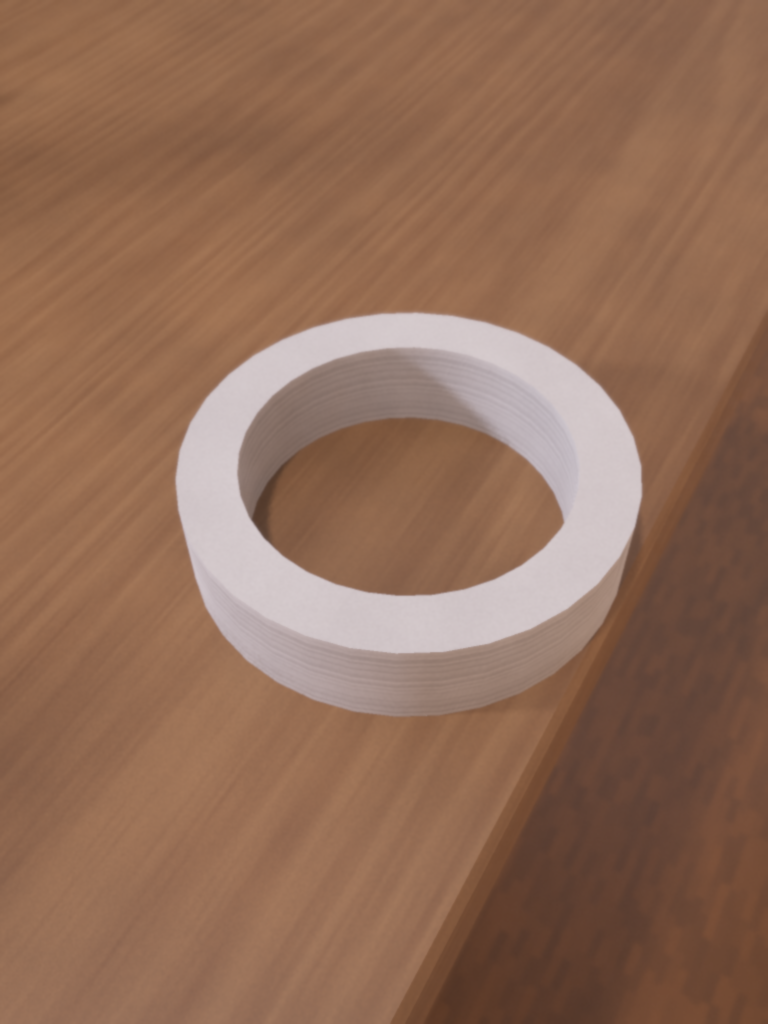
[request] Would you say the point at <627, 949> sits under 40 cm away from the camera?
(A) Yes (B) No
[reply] (B)
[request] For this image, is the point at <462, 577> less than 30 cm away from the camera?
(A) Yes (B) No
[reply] (A)
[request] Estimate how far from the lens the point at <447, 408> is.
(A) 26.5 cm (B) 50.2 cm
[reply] (A)
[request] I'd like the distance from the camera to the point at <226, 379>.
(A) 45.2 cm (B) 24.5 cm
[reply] (B)
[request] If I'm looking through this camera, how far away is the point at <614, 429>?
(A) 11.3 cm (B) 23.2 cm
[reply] (B)
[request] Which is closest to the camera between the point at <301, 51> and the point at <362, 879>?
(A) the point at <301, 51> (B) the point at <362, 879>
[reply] (B)
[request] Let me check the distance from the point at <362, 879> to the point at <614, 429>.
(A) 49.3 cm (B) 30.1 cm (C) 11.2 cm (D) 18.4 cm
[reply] (C)
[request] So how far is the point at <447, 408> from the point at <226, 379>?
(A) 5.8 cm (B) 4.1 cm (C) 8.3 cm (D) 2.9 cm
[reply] (A)
